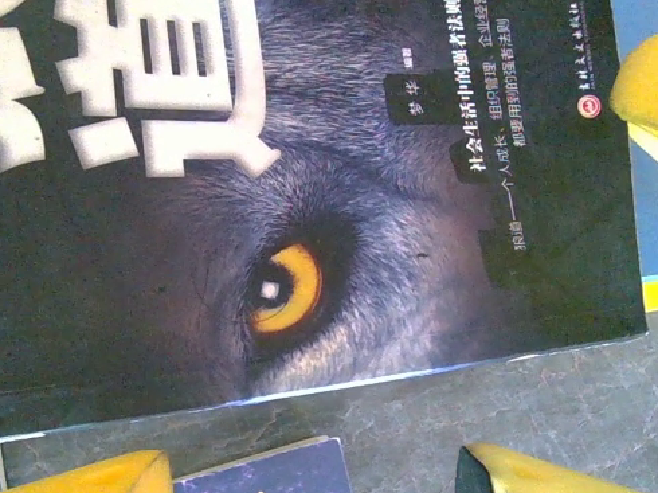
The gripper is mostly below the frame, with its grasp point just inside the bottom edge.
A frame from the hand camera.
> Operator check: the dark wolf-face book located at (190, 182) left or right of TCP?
left
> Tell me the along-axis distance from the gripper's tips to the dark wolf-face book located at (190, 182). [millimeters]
43
